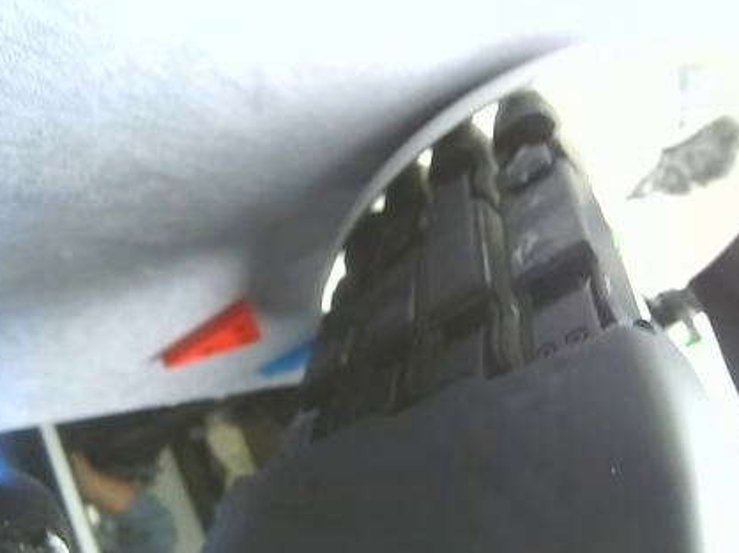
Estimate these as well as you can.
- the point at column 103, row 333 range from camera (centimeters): 21.3
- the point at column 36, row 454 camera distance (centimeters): 53.5
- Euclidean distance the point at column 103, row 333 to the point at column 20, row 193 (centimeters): 10.2
